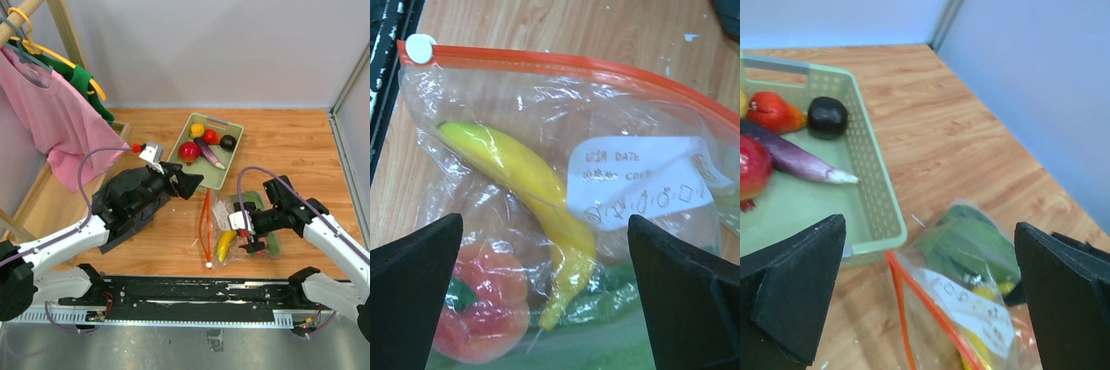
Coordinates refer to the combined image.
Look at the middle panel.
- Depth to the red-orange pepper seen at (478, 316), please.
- 174 mm.
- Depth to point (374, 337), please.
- 79 mm.
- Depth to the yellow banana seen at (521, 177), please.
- 206 mm.
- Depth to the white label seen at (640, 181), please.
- 165 mm.
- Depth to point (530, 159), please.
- 207 mm.
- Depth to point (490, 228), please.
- 240 mm.
